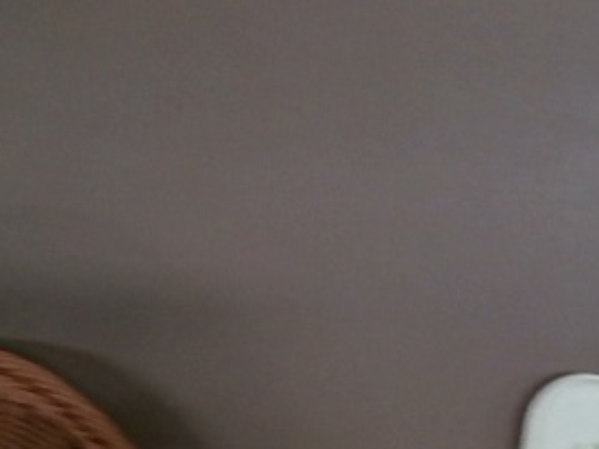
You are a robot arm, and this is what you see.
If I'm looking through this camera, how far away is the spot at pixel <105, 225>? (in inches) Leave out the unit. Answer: 20.2
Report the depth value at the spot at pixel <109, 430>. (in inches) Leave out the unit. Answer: 17.9
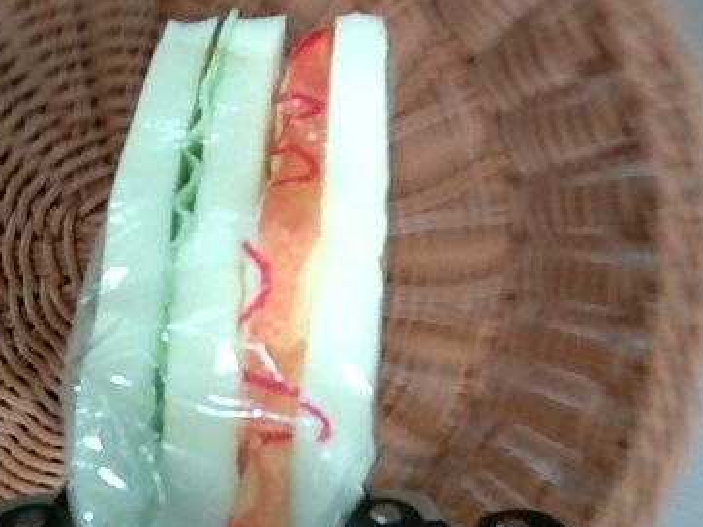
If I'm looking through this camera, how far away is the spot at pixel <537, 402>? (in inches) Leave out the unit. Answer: 8.4
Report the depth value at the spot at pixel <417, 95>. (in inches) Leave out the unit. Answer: 8.1
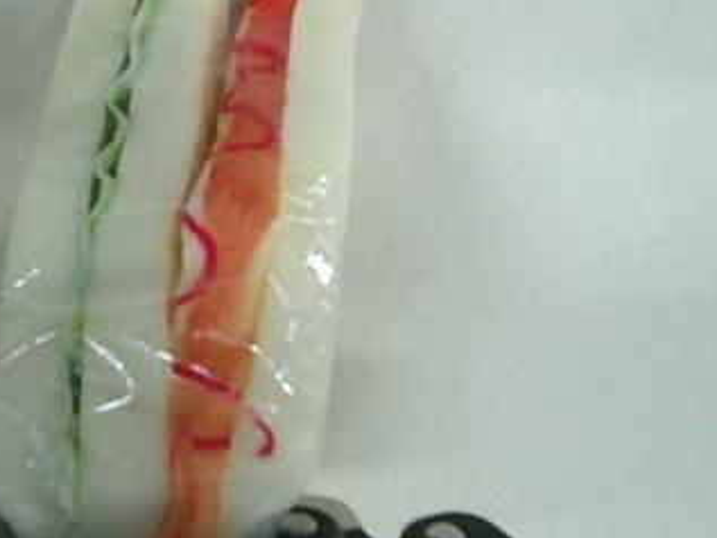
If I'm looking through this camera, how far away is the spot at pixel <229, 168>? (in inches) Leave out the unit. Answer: 4.9
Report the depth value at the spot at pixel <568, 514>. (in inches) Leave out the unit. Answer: 8.8
